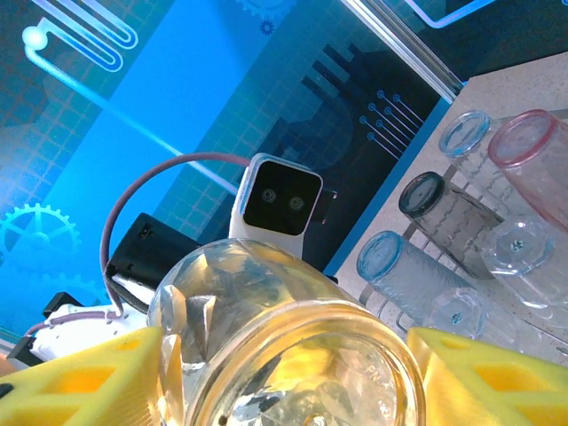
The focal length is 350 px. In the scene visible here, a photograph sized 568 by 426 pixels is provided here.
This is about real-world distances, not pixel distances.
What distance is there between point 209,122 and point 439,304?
1.912 ft

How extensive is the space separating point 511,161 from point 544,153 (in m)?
0.025

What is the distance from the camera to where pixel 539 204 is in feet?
1.096

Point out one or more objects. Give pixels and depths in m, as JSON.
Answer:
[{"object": "grey cup", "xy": [435, 204], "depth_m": 0.384}, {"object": "blue cup", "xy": [391, 262], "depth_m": 0.379}]

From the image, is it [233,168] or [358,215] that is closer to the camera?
[233,168]

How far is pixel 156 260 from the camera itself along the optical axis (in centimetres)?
25.1

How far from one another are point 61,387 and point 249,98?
2.439 feet

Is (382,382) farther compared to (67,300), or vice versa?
(67,300)

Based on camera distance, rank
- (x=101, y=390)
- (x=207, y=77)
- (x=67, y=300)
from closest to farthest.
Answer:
(x=101, y=390), (x=67, y=300), (x=207, y=77)

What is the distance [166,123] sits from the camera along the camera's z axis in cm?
72.2

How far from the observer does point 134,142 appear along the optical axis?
2.342ft

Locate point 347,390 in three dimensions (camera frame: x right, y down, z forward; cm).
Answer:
(1.6, 4.4, 8.8)

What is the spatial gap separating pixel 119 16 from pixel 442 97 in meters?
0.741

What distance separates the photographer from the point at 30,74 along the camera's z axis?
2.130 feet

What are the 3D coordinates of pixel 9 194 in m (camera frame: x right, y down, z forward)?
(-0.545, -0.043, 0.678)

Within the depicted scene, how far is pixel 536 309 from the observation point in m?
0.331

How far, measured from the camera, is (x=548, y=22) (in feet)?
1.819

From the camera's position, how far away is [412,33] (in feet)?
2.542
